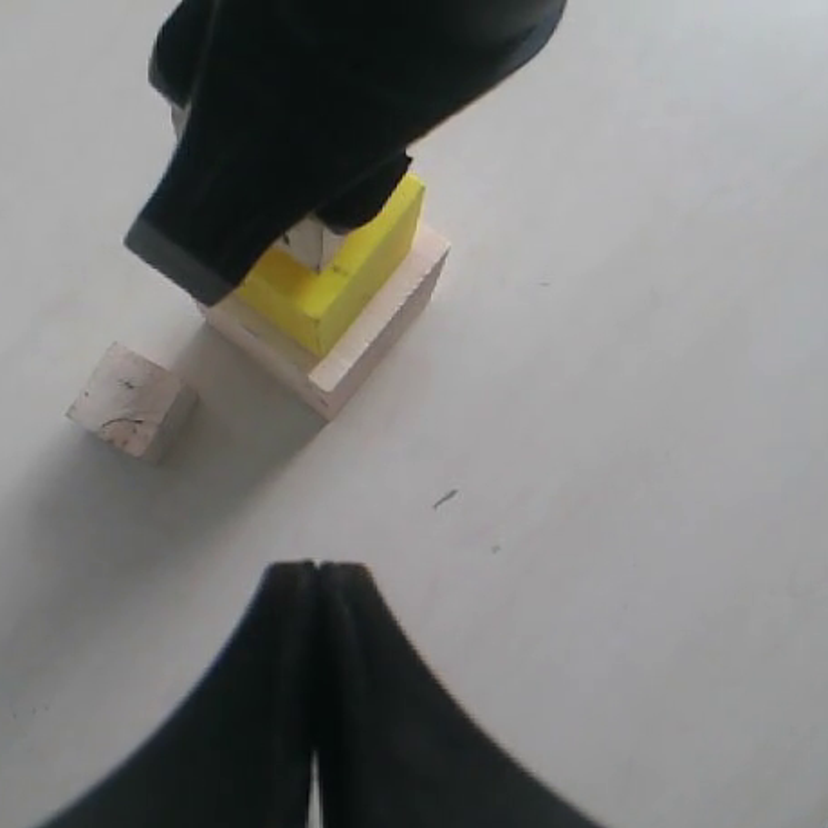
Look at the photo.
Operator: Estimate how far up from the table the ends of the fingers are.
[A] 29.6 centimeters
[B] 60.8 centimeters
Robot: A
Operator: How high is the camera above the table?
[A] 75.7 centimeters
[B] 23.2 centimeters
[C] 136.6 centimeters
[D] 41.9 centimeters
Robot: D
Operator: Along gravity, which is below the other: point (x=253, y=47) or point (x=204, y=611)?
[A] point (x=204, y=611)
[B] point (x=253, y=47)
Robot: A
